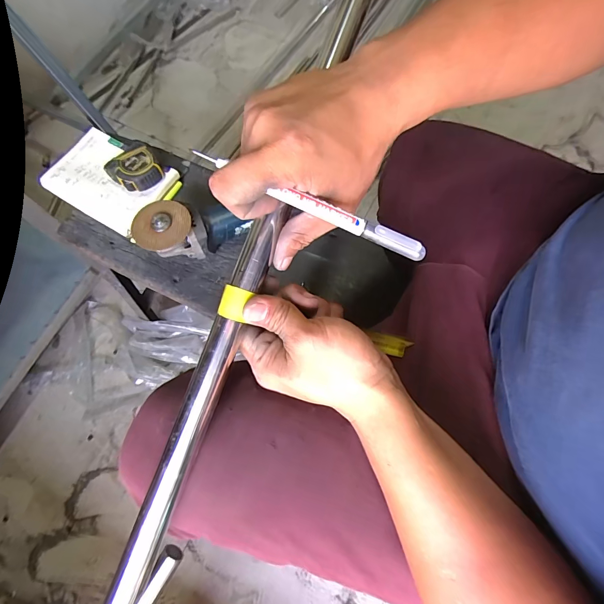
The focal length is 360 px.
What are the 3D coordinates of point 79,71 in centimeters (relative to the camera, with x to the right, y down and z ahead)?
(-79.1, -82.1, 127.4)

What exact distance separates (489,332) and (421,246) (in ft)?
0.589

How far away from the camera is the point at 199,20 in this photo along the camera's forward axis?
137.1 centimetres

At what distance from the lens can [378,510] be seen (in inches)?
11.00

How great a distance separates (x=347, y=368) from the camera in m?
0.255

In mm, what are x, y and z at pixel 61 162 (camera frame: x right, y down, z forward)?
(-438, -255, 651)

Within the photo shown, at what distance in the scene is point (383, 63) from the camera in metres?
0.234

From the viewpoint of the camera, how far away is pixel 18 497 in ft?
2.723

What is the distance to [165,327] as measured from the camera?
883mm

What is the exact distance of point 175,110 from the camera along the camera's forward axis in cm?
125.8

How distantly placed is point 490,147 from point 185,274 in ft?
1.668

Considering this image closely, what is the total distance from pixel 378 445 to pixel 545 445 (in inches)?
4.36

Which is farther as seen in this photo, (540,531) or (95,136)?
(95,136)

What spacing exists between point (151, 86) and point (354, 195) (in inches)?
52.30

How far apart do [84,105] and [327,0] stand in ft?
3.642

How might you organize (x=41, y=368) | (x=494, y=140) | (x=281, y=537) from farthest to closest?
(x=41, y=368) > (x=494, y=140) > (x=281, y=537)

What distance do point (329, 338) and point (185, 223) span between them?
37.0cm

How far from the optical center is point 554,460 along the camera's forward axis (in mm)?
238

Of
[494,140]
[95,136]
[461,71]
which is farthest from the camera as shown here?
[95,136]

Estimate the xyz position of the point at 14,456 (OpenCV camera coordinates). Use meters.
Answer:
(-0.691, 0.372, 0.860)

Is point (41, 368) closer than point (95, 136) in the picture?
No

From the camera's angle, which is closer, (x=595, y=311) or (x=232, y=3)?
(x=595, y=311)

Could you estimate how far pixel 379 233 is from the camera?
0.778 ft
